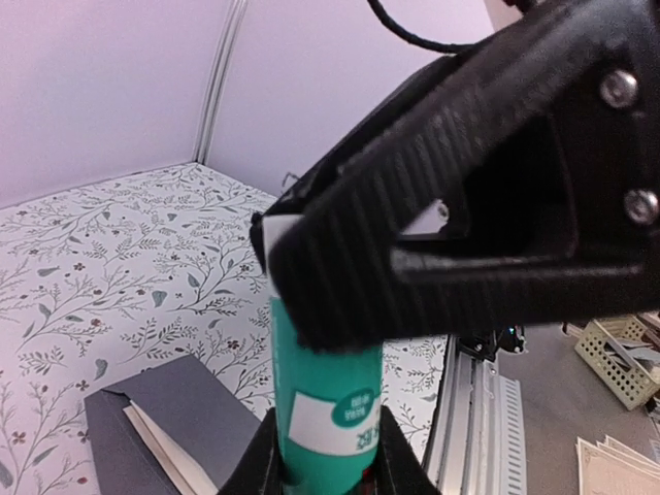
Q1. Which is farther away in this picture, the point at (408, 27) or the point at (202, 130)?
[1] the point at (202, 130)
[2] the point at (408, 27)
A1. [1] the point at (202, 130)

Q2. Which is farther away in this picture, the point at (372, 483) or the point at (177, 128)?
[1] the point at (177, 128)
[2] the point at (372, 483)
A2. [1] the point at (177, 128)

Q3. Which is farther away in this picture, the point at (400, 400) or the point at (90, 451)?
[1] the point at (400, 400)
[2] the point at (90, 451)
A3. [1] the point at (400, 400)

Q4. What's the camera's distance to the point at (138, 368)?
[1] 7.5 inches
[2] 4.7 inches
[3] 11.8 inches
[4] 18.7 inches
A4. [3] 11.8 inches

